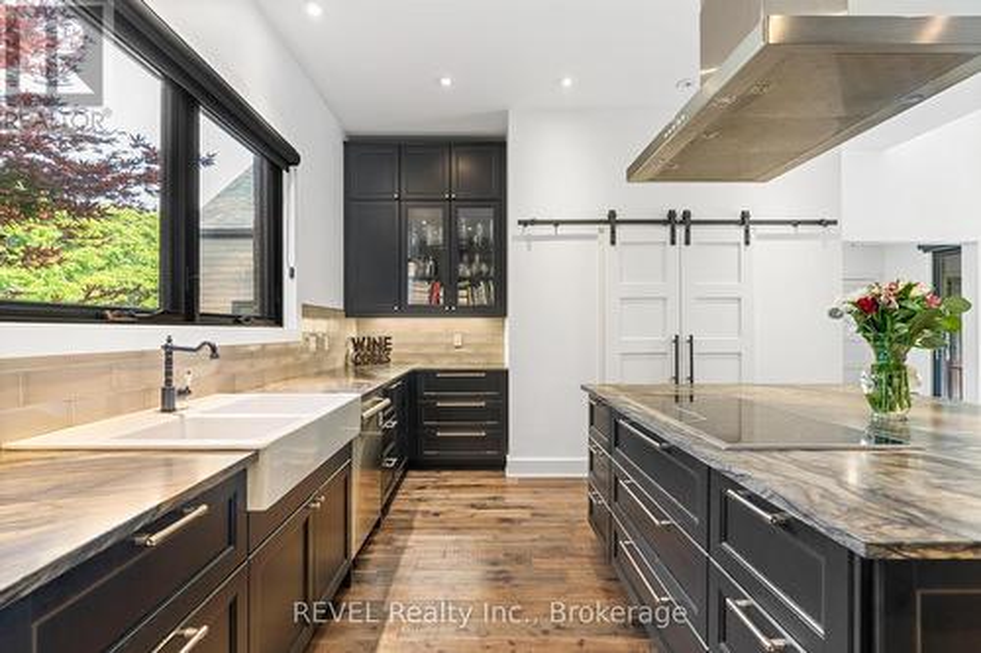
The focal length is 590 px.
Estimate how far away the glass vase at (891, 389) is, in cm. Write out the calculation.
Endpoints: (890, 362), (890, 424)
Actual size ≈ 20.1 cm
Size in pixels = 424 − 362 = 62 px
Depth = focal length × actual size ÷ size in pixels = 590 × 20.1 ÷ 62 = 191.3 cm
